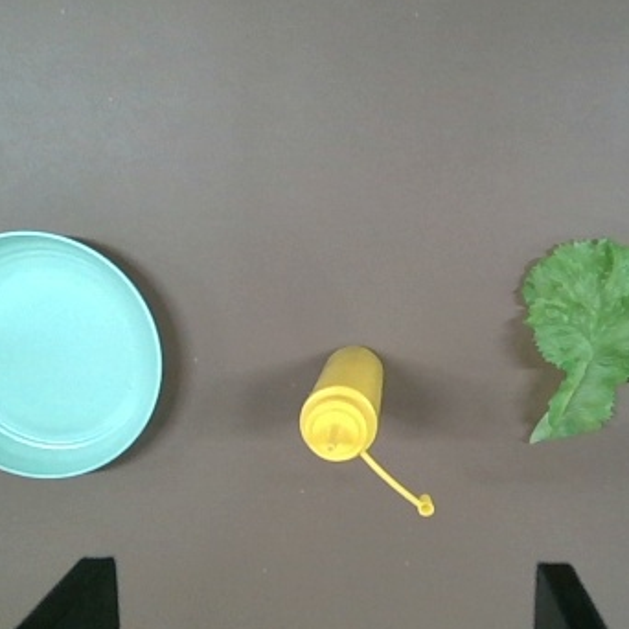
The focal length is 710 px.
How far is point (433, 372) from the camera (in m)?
0.572
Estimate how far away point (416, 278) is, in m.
0.559
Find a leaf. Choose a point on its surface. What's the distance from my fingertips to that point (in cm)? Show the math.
Where the fingertips would meet: pixel (332, 578), depth ≈ 16.4 cm
Leaf: pixel (602, 326), depth ≈ 54.9 cm
Forward = object depth − fingertip depth = 54.9 − 16.4 = 38.5 cm
Right of the fingertips ≈ 18.2 cm
Down from the fingertips ≈ -5.4 cm
Straight-line distance = √(forward² + right² + down²) = √(38.5² + 18.2² + (-5.4)²) = 42.9 cm
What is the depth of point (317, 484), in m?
0.592
